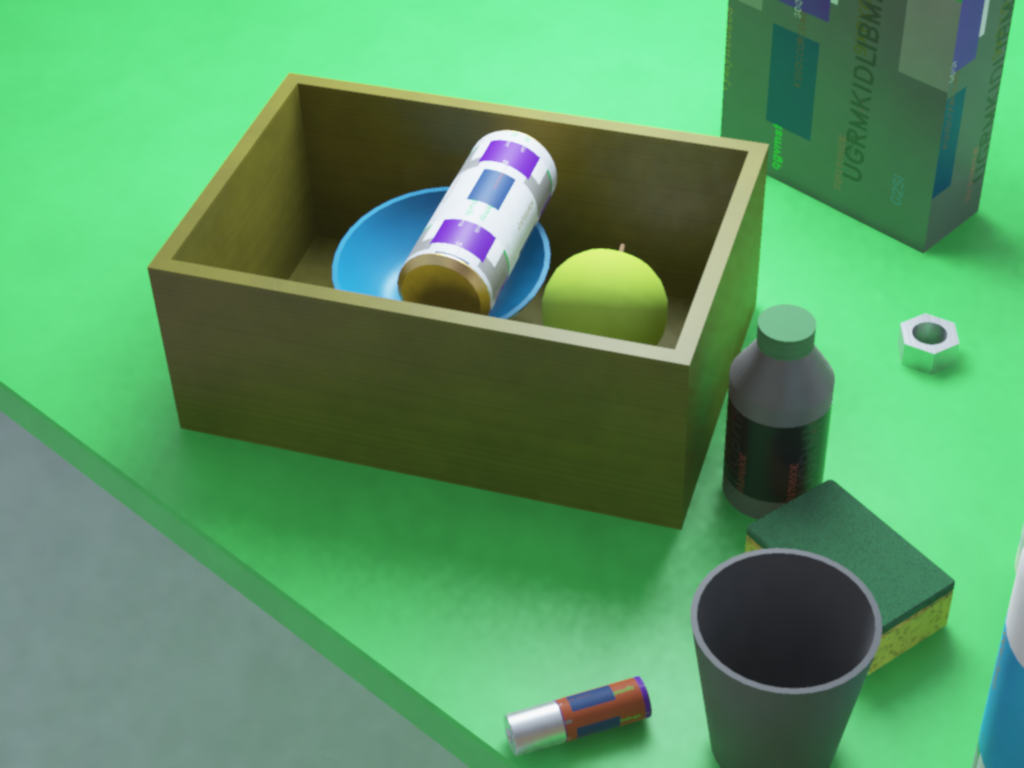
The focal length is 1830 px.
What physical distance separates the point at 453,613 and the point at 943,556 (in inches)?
10.37

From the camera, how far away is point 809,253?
46.13 inches

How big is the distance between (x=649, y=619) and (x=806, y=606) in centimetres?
10.6

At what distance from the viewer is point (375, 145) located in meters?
1.132

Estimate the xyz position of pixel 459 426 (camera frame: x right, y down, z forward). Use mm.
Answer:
(-29, 23, 994)

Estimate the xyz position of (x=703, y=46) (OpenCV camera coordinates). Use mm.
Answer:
(143, -251, 1359)

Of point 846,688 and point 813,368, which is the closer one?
point 846,688

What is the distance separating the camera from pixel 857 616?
0.846 meters

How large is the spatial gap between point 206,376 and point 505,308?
17.7 centimetres

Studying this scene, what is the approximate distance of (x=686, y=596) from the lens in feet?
3.149

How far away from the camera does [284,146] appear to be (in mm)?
1116

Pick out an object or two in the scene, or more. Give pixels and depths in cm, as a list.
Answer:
- cup [781,645]: 88.8 cm
- can [480,225]: 98.8 cm

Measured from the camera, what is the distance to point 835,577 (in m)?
0.852

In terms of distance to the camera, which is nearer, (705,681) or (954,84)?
(705,681)

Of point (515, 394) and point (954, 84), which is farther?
point (954, 84)

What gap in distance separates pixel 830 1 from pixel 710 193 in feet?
0.487

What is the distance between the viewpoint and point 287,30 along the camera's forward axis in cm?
139.4

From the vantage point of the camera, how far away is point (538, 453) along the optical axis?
99.0cm
